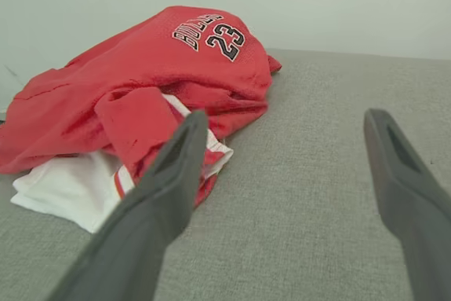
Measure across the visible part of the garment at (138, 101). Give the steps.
Real size ≈ 25.7 cm
Endpoints: (4, 172), (257, 40)
Size in the image = √((257 - 4)² + (172 - 40)²) = 285 px
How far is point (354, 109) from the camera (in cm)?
36.7
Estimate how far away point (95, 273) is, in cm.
6.1
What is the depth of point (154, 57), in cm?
33.1
